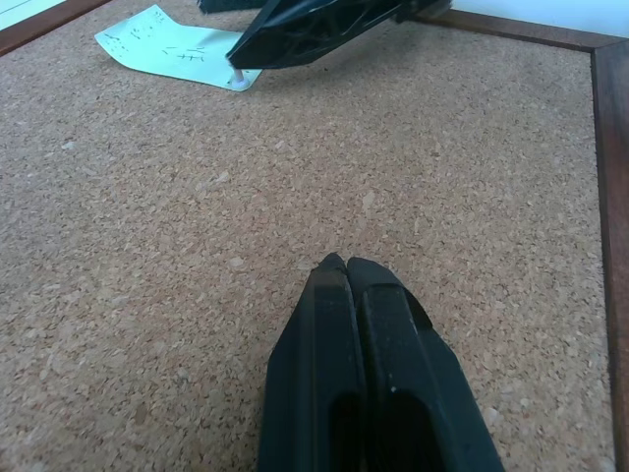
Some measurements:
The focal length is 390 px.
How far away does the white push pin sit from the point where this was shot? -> 16.7 centimetres
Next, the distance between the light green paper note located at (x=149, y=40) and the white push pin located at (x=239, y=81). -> 6.1 centimetres
